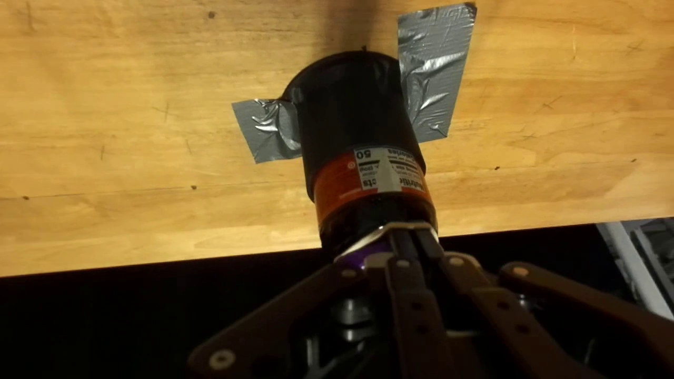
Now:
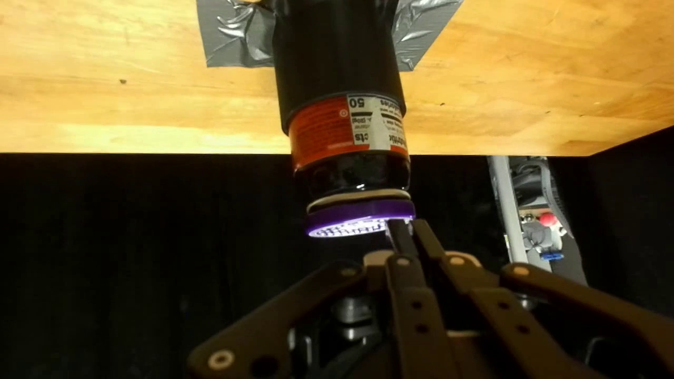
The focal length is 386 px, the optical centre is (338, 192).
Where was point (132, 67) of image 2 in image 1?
[198, 173]
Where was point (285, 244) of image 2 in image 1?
hidden
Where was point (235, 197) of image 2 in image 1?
hidden
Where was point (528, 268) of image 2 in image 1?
on the gripper
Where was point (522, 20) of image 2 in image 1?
[539, 63]
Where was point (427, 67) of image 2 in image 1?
[460, 130]
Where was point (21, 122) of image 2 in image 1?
[126, 235]
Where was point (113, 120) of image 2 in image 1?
[193, 225]
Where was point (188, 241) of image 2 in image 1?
hidden
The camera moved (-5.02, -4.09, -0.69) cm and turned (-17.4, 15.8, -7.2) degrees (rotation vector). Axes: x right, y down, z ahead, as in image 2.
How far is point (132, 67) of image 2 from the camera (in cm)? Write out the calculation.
Match in image 1: (198, 173)
Lens distortion: small
Without the rotation = (198, 173) rotated by (17.4, -15.8, 7.2) degrees = (55, 5)
Disparity in x = 55 - 132 = -77 px
Pixels from centre = 55 - 338 = -283 px
Depth = (focal length * move right - pixels from centre * move ahead) / disparity = (386 * (-5.02) - (-283) * (-0.69)) / (-77) = (-1937.72 - 195.27) / (-77) = -2132.99 / (-77) = 27.7 cm
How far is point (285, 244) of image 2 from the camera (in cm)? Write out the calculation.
Match in image 1: hidden, so can't triangulate
Depth by eye ≈ 69.3 cm
